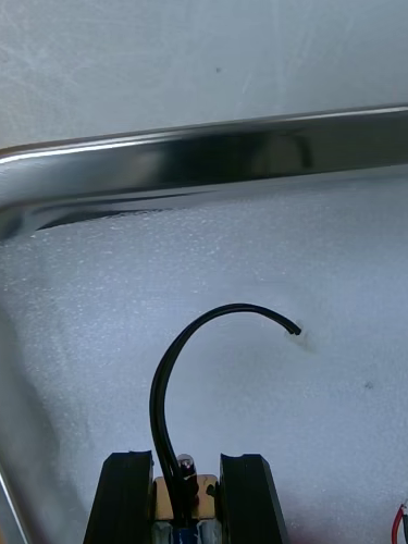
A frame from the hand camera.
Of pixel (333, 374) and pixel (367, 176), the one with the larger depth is pixel (333, 374).
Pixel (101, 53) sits 10.5 cm from the camera.
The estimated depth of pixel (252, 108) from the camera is 11.2 cm.
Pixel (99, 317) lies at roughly 13.0 cm from the camera.
